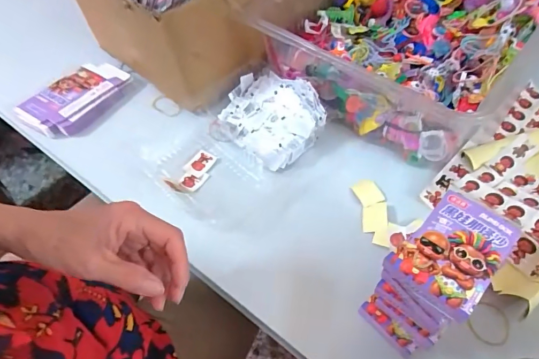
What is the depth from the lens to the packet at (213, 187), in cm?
51.2
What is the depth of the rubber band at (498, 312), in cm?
39.9
